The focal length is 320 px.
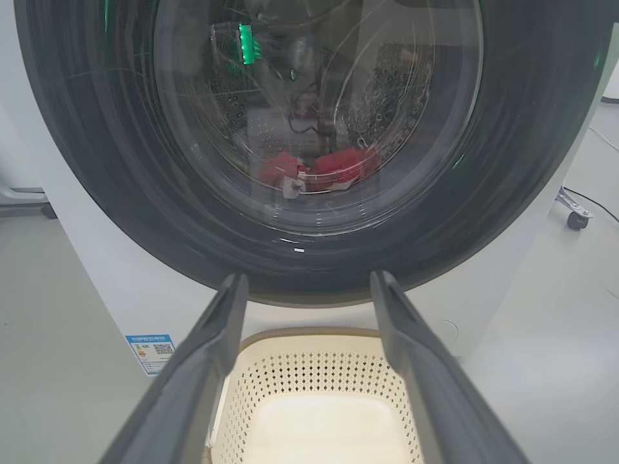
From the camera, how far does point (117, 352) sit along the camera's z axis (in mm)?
482

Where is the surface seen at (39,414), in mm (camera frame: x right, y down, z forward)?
(-367, 248, 392)

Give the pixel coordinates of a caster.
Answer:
[576, 220]

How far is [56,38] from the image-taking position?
0.216m

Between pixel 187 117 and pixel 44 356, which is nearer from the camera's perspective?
pixel 187 117

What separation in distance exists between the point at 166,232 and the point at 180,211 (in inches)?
1.01

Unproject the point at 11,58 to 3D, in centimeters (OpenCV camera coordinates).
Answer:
(-24.2, -14.1, 24.3)

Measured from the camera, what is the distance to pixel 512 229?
0.385 m

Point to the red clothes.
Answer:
(336, 164)

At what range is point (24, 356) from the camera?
1.468 feet

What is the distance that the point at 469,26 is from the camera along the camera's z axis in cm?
27.9

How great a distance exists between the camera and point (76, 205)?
0.329 metres

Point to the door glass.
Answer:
(253, 193)

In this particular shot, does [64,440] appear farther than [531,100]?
Yes

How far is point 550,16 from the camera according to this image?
0.789ft

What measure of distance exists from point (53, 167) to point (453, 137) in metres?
0.401

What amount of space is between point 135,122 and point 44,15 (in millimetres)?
93

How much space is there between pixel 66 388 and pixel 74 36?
45.5 cm

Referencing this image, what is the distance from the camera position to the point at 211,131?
34.2cm

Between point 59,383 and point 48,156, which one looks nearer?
point 48,156
